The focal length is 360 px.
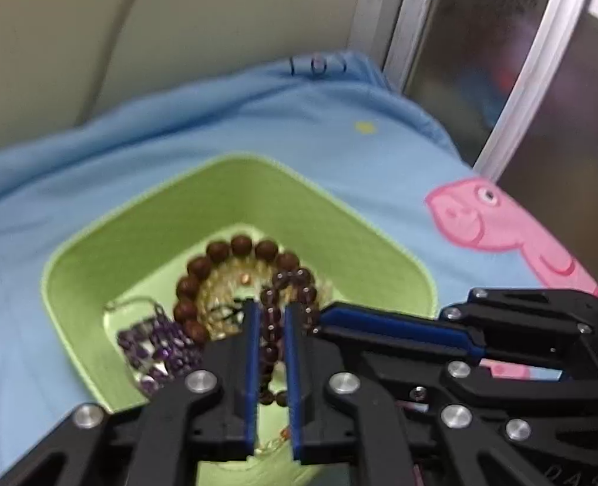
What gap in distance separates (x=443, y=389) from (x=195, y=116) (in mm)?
318

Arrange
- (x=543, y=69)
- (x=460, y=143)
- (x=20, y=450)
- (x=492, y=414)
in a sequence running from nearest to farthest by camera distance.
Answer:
(x=492, y=414), (x=20, y=450), (x=543, y=69), (x=460, y=143)

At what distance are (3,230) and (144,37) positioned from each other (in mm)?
215

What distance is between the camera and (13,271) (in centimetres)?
20.5

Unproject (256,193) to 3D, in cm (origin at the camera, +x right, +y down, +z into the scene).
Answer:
(-3.0, -3.6, 25.5)

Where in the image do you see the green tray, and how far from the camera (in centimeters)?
[87, 262], 18.6 centimeters

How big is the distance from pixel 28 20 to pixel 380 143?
1.197 feet

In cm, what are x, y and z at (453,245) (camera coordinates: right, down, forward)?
(13.2, 0.3, 29.2)

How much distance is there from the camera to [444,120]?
1.706 feet

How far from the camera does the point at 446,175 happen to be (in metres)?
0.362

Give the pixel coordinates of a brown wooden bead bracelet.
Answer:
[216,257]

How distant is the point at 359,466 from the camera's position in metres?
0.059

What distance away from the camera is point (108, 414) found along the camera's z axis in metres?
0.065

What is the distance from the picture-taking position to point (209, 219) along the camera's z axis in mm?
249

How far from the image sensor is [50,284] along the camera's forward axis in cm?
15.9

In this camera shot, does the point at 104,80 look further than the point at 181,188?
Yes

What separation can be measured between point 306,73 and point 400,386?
0.391m

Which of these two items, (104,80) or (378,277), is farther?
(104,80)

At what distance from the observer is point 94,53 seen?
0.252 meters
